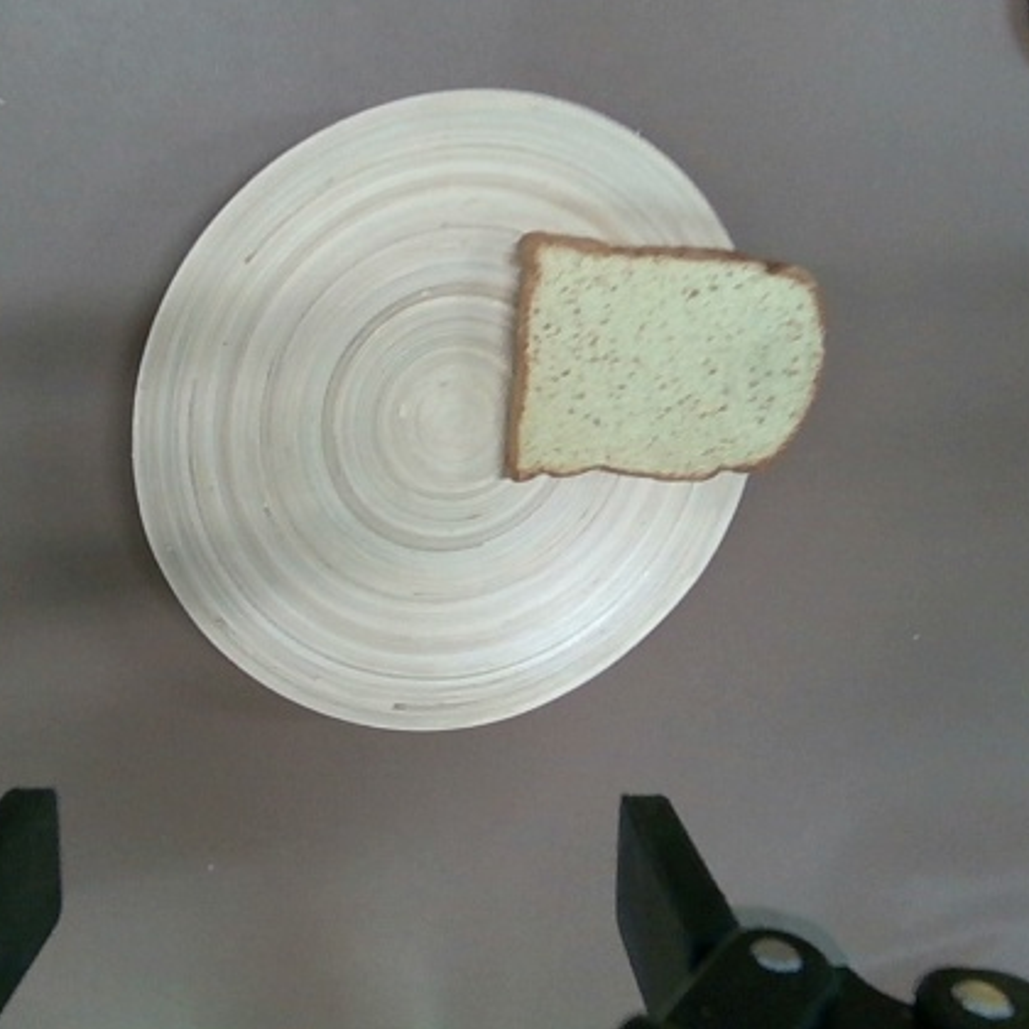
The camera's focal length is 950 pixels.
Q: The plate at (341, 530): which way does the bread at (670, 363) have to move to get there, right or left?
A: Left
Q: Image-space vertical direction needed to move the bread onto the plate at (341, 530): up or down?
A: Down
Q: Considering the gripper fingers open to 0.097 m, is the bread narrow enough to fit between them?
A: No
